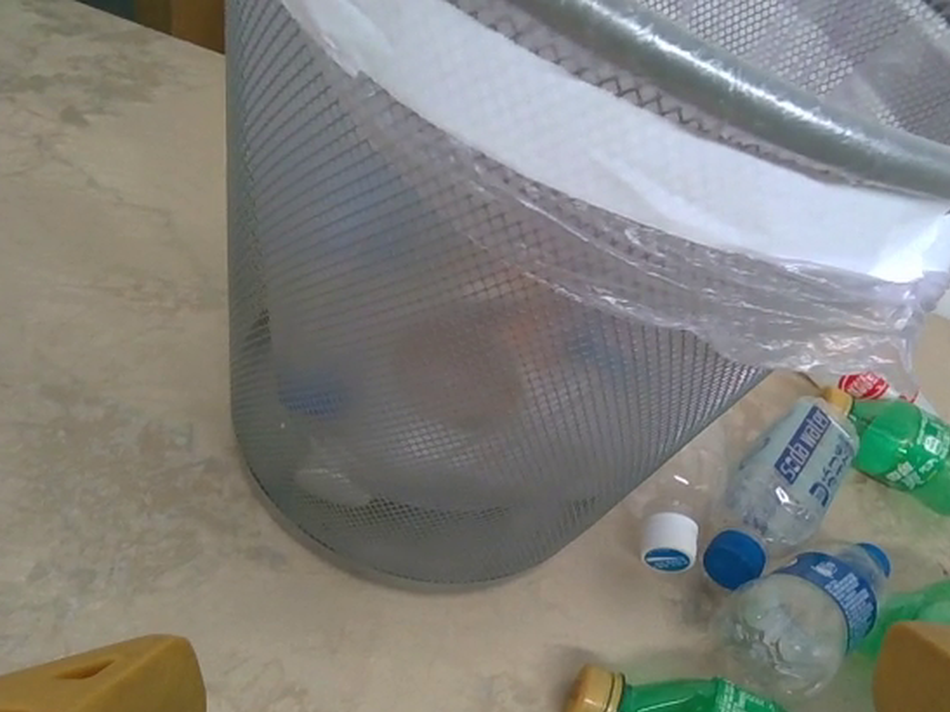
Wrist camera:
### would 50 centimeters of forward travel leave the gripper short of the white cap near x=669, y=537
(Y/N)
N

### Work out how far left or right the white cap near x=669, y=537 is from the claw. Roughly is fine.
7 centimeters right to line up with the white cap near x=669, y=537.

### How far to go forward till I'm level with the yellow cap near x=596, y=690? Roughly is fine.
16 centimeters in the pointing direction.

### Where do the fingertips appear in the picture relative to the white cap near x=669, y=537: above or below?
In the picture, the fingertips are below the white cap near x=669, y=537.

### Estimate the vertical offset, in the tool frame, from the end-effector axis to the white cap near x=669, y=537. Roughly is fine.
The up/down move of the end effector in its own frame that lines it up with the white cap near x=669, y=537 is 15 centimeters down.

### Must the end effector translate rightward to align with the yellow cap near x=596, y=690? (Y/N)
Y

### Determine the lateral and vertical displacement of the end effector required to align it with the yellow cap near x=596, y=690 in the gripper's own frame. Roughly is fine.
The sideways and vertical offset from the gripper's axis to the yellow cap near x=596, y=690 is 3 centimeters right and 18 centimeters down.

